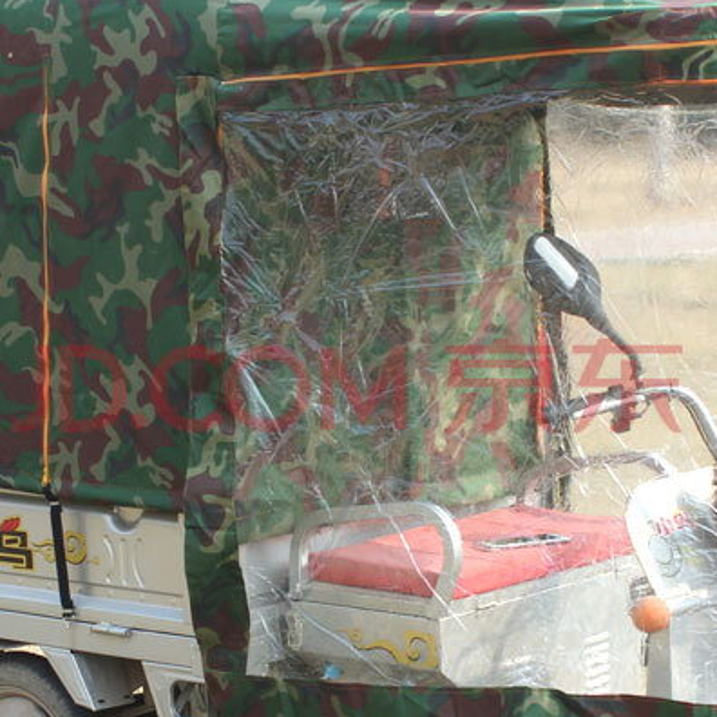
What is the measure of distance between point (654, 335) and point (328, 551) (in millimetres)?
1035

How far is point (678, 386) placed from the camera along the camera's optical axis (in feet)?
13.5

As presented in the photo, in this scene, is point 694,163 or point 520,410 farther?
point 520,410

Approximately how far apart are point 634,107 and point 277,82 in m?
0.85

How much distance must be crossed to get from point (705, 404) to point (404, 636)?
941mm

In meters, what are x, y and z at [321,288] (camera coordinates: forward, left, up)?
(4.62, 0.09, 0.18)

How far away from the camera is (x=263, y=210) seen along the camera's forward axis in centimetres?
456

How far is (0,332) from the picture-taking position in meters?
4.96

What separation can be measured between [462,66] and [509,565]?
1.23m

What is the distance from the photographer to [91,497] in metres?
4.78

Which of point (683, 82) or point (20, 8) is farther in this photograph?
point (20, 8)

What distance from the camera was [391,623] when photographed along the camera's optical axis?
4.48 metres

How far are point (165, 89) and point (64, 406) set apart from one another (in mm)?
897

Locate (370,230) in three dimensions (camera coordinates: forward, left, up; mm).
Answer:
(4560, -29, 317)

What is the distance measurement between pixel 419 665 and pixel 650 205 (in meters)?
1.24

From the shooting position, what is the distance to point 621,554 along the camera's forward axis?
4.31 m

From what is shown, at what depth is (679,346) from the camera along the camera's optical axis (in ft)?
13.5

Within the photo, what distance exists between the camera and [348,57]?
4.21 meters

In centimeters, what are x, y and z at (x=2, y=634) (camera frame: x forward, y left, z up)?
(504, 98, -76)

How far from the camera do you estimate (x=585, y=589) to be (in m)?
4.44

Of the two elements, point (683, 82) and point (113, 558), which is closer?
point (683, 82)
